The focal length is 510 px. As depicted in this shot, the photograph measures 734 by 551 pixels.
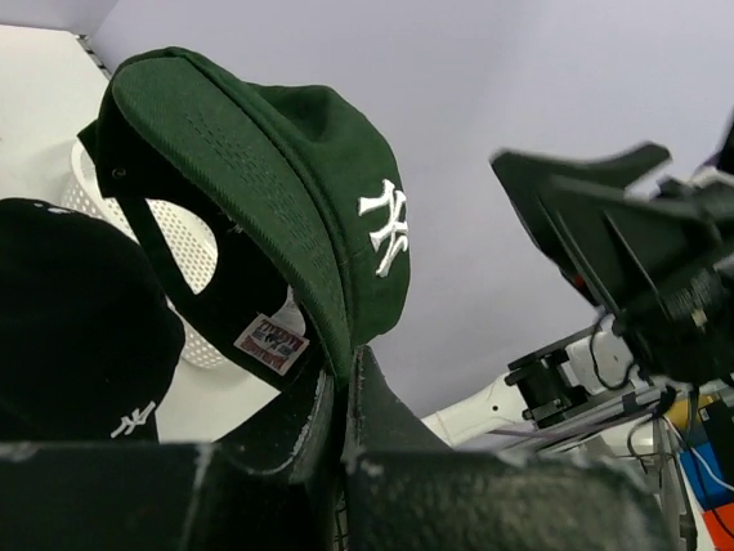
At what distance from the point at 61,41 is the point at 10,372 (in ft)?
2.30

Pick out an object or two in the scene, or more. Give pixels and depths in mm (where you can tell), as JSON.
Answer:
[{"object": "sticker", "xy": [271, 344], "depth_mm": 173}, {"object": "white perforated tray", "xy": [192, 255]}]

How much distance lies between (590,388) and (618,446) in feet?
0.38

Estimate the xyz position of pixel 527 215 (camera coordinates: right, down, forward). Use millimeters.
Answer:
(105, -39, 331)

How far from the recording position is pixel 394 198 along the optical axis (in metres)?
0.15

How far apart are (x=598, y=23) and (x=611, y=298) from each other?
0.58 metres

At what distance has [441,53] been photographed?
758 mm

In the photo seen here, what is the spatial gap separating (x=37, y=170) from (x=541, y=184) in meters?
0.64

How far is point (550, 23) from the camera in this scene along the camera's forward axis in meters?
0.71

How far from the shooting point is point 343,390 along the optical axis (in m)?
0.10

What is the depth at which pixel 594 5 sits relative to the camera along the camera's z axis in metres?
0.69

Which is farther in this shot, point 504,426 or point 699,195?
point 504,426

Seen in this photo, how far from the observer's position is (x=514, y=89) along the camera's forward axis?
29.44 inches

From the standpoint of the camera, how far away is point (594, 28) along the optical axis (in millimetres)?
694

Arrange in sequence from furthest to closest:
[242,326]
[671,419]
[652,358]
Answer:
[671,419] → [652,358] → [242,326]

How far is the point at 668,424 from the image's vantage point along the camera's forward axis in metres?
0.59

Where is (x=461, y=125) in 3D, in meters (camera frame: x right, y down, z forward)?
(0.146, -0.230, 0.786)

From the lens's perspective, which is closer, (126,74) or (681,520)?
(126,74)
